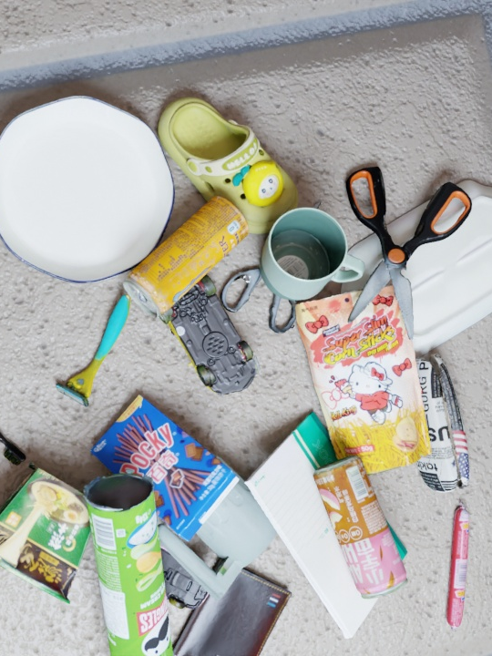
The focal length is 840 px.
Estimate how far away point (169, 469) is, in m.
0.884
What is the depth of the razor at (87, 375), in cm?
93.7
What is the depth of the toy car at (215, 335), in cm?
95.1
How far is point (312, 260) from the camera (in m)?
0.884
